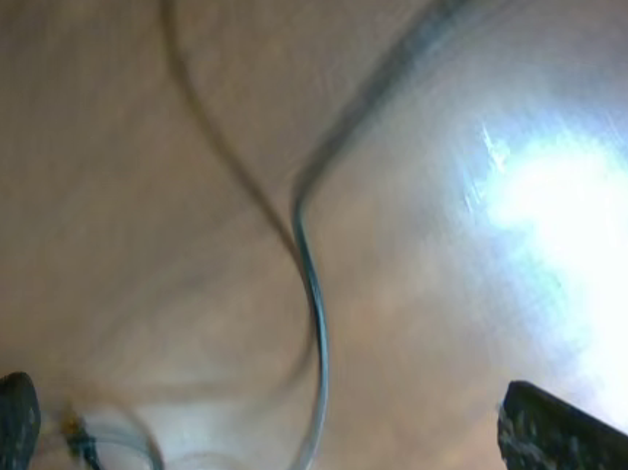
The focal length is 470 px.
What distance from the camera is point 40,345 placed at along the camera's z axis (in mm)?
279

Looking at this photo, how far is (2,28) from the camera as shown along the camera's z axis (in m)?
0.21

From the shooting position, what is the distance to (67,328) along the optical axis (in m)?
0.28

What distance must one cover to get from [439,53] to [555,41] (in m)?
0.06

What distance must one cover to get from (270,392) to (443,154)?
18.4 cm

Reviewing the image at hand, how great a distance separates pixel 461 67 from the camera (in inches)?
9.48

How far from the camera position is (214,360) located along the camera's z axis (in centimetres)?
29.7

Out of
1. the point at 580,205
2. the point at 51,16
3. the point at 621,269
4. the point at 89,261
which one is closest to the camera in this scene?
the point at 51,16

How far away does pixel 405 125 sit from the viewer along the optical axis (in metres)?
0.25

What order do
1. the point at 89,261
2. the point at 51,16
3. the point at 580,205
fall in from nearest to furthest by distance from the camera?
1. the point at 51,16
2. the point at 89,261
3. the point at 580,205

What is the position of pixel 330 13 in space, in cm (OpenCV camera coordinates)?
(0.7, -10.5, 22.3)

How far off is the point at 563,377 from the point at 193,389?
9.76 inches

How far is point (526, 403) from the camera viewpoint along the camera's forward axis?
89 mm

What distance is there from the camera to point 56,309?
27.0 cm

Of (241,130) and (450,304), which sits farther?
(450,304)

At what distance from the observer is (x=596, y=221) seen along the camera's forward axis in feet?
0.94

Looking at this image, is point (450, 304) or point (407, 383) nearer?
point (450, 304)

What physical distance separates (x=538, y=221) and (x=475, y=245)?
0.04 m

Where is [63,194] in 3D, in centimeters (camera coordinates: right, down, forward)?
(-13.5, -2.2, 24.3)

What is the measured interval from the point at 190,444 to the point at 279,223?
0.583 ft

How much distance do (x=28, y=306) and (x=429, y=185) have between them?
0.796 feet

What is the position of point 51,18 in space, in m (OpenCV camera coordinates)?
(-0.122, -0.102, 0.208)
